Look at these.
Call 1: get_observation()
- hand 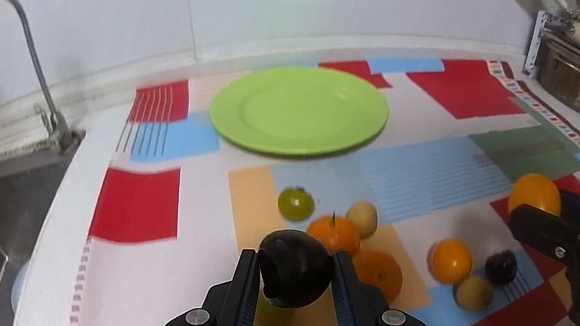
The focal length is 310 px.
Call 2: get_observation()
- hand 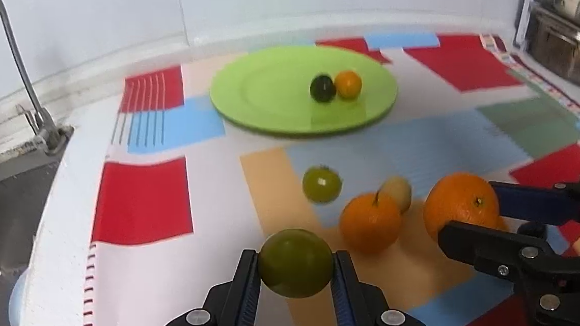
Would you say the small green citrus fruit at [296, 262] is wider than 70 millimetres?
No
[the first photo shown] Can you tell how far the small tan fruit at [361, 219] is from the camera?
227 millimetres
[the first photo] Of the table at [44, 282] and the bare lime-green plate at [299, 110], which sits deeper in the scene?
The bare lime-green plate
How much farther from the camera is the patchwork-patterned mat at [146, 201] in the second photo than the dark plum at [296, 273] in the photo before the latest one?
136 millimetres
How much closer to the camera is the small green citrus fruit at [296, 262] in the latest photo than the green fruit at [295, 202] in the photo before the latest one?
139 millimetres
